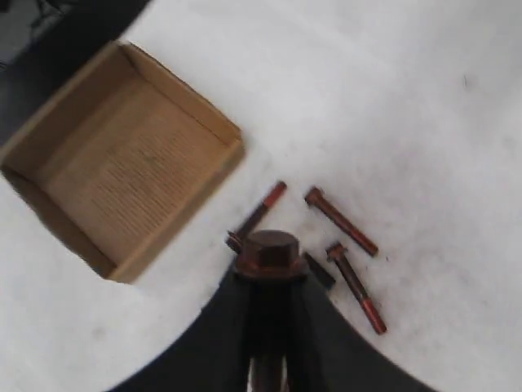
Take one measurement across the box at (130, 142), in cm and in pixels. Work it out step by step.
Real size ≈ 18.5 cm
Endpoints: (52, 231), (184, 83)
Apparent size = √((184 − 52)² + (231 − 83)²) = 198 px
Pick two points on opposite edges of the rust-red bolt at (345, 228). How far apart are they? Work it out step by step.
Real size ≈ 8.3 cm
Endpoints: (309, 192), (374, 256)
Apparent size = √((374 − 309)² + (256 − 192)²) = 91 px
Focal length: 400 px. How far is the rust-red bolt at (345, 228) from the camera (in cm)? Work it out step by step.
Distance = focal length × real size / apparent size = 400 × 8.3 / 91 = 36.5 cm
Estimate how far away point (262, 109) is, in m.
0.436
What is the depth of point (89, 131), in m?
0.433
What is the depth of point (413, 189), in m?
0.394
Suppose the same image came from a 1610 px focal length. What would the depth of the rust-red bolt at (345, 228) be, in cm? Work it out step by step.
Distance = focal length × real size / apparent size = 1610 × 8.3 / 91 = 146.8 cm
